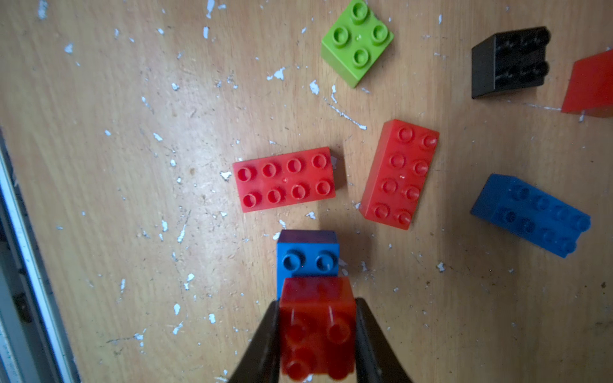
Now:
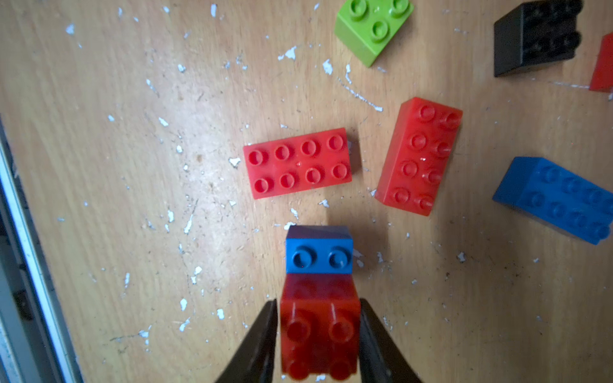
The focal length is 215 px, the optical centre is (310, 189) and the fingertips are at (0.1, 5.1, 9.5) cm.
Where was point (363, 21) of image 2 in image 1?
[346, 48]
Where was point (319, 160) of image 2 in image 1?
[304, 177]
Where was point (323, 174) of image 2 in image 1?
[308, 190]
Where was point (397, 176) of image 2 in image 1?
[378, 192]
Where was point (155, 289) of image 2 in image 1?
[150, 294]
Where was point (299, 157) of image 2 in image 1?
[285, 174]
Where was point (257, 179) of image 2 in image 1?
[245, 194]
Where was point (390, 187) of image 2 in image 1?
[371, 203]
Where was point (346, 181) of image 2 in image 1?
[330, 197]
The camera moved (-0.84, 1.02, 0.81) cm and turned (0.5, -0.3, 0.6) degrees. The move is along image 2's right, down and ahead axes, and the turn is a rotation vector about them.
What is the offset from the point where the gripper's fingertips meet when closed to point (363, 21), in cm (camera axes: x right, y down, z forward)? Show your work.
Same point in image 1: (346, 48)
Lens distortion: small
With the camera's turn undone = (346, 48) rotated by (-0.5, 0.3, -0.6) degrees = (345, 50)
Shift in y = 50 - 21 = 29 px
Pixels from centre = 50 - 189 = -139 px
Depth = (focal length × move down - pixels from centre × move ahead) / shift = (215 × 1.02 - (-139) × 0.81) / 29 = (219.3 - (-112.59)) / 29 = 331.89 / 29 = 11.4 cm
Right of the camera ≈ 2.8 cm
Down from the camera ≈ -8.3 cm
Offset = (right, down, depth) - fingertips = (2.8, -8.3, 11.4) - (0.1, 5.1, 9.5) = (2.7, -13.4, 1.9) cm
If I closed now, would that point be between the fingertips? no
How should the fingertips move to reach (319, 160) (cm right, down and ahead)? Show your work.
Same point in image 1: (304, 177)
Lens distortion: small, but non-square pixels can throw off triangulation
Depth by eye ≈ 13.0 cm
Right of the camera = (x - centre x) × depth / focal length = (319 - 310) × 13.0 / 215 = 0.5 cm
Down from the camera = (y - centre y) × depth / focal length = (160 - 189) × 13.0 / 215 = -1.8 cm
Offset = (right, down, depth) - fingertips = (0.5, -1.8, 13.0) - (0.1, 5.1, 9.5) = (0.4, -6.9, 3.5) cm
If I closed now, would that point be between the fingertips? no
